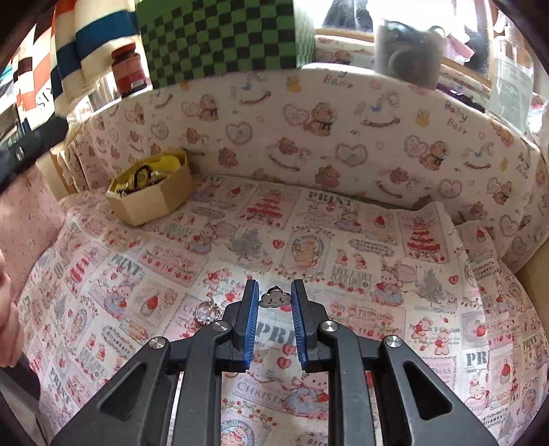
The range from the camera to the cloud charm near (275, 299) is 12.2 cm.
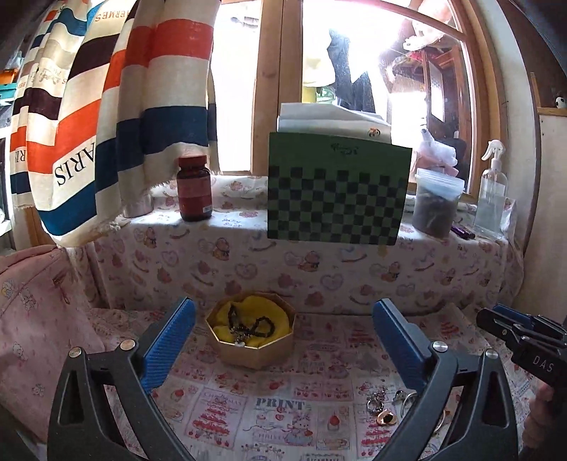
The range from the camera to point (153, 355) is 6.2 cm.
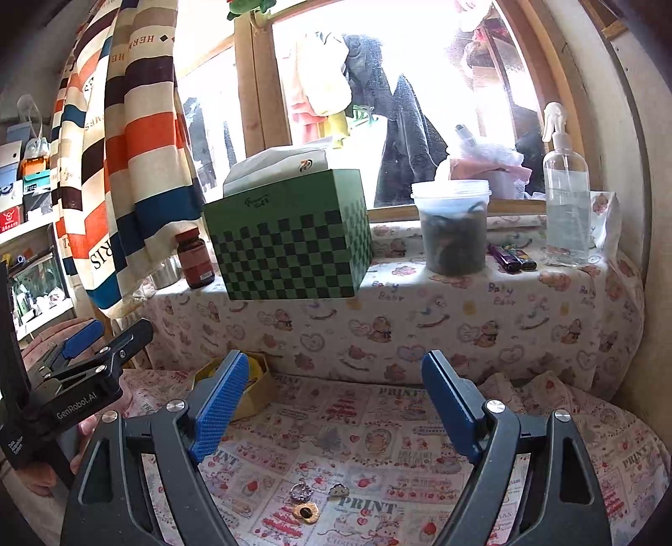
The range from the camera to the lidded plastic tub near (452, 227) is 25.4 cm.
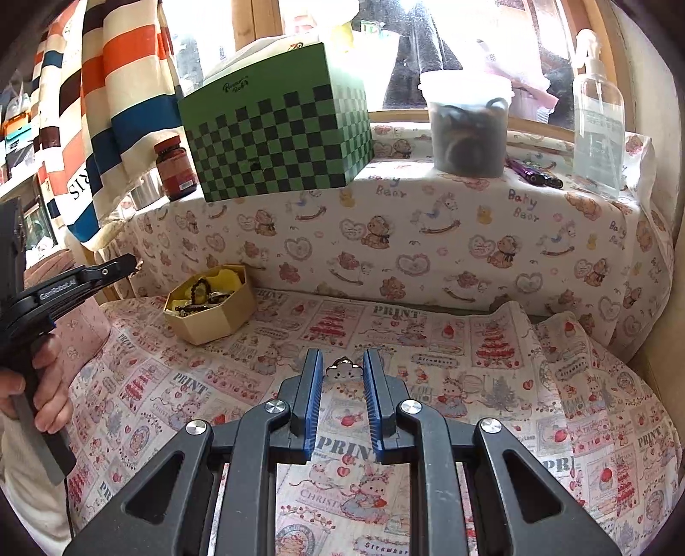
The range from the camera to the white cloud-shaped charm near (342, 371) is 23.1 cm.
